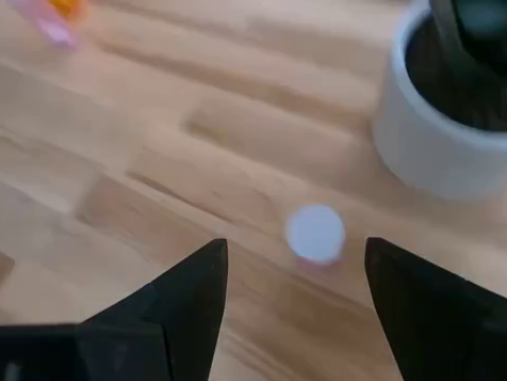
1. Along the image's horizontal, which way should someone push the plant to move it toward the white cap near (x=314, y=234), left or right?
Left.
2. In 'from the camera, the plant is on the ___ of the white cap near (x=314, y=234)', which option is incorrect, right or left?
Left.
